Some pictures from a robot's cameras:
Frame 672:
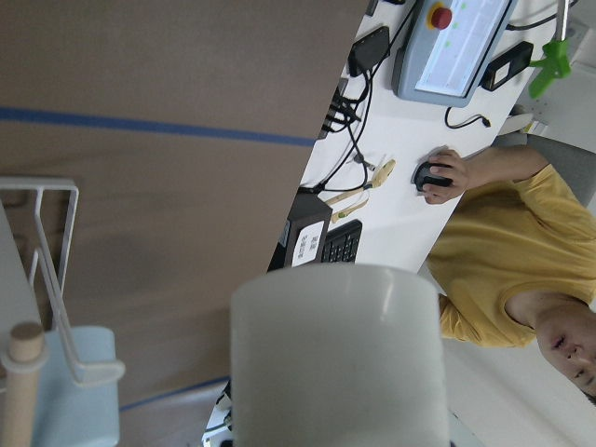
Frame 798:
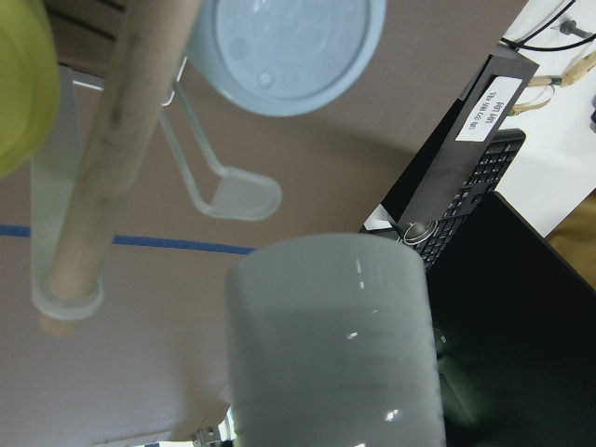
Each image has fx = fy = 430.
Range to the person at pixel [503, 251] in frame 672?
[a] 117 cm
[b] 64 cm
[a]
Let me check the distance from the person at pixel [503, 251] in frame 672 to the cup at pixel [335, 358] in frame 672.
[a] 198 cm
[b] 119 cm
[b]
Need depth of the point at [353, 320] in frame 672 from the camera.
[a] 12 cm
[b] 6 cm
[a]
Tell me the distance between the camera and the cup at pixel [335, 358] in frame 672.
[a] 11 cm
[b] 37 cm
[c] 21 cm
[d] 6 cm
[a]
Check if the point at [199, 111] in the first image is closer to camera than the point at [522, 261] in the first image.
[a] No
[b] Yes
[b]
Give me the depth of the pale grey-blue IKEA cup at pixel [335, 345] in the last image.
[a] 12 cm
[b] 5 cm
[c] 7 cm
[a]
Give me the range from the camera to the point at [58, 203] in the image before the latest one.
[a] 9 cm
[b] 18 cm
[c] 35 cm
[c]
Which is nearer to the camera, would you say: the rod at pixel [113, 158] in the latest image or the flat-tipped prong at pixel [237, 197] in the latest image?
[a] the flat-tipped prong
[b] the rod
[b]
